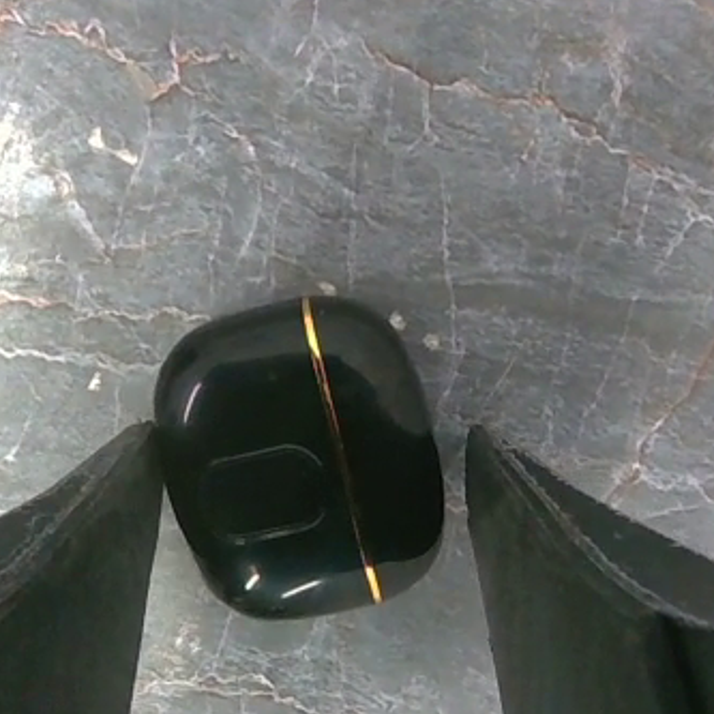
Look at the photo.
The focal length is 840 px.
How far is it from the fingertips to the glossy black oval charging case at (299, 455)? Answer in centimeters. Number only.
1.7
